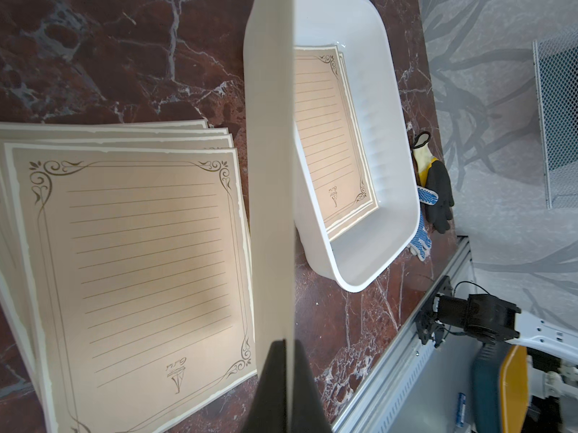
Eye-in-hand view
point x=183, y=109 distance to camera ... 10.1 in
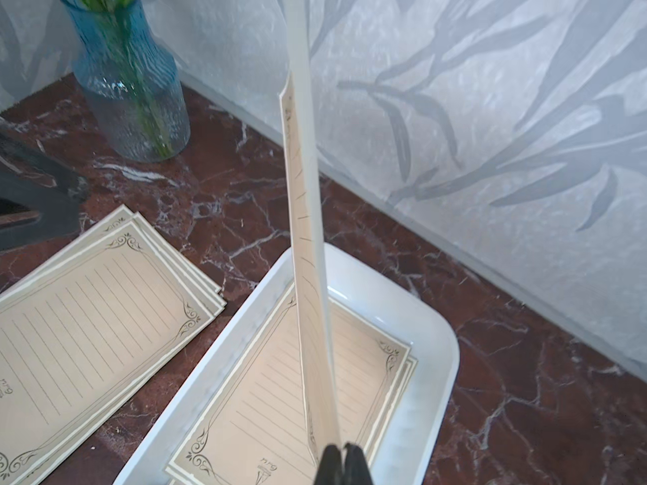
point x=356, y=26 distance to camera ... 17.4 in
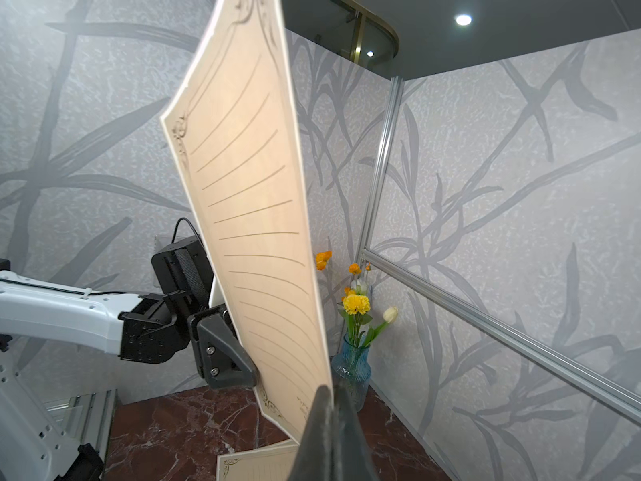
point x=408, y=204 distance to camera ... 33.0 in
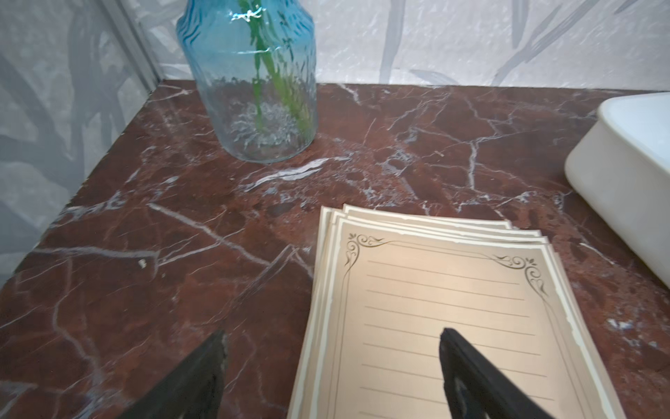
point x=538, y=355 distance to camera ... 6.5 in
